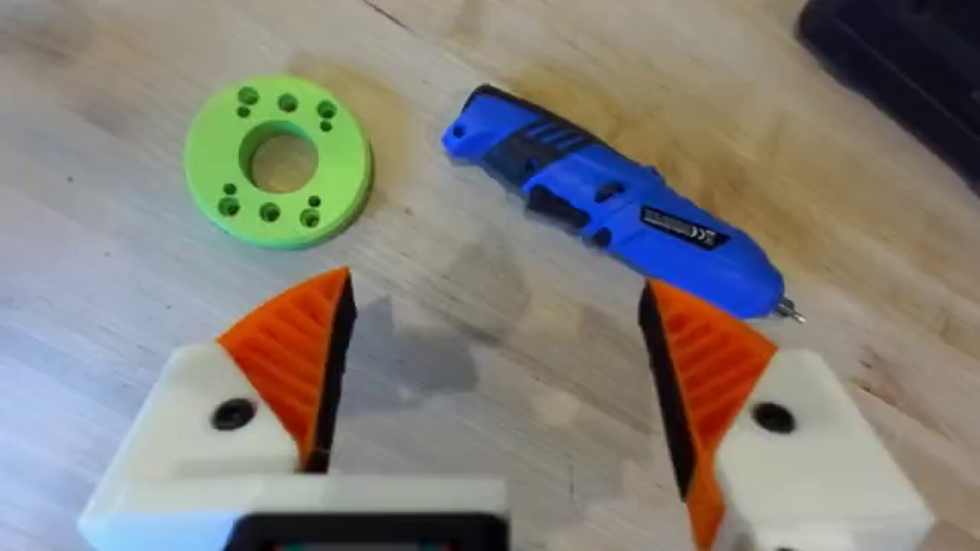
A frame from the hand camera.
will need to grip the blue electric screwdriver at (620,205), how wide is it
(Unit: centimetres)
5.0 cm
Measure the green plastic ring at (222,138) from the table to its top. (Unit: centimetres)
It's 2.0 cm tall.
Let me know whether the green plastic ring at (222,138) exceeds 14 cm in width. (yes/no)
No
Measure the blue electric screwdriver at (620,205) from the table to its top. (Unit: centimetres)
Its top is 4.8 cm up.
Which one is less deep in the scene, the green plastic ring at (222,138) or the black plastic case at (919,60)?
That's the green plastic ring.
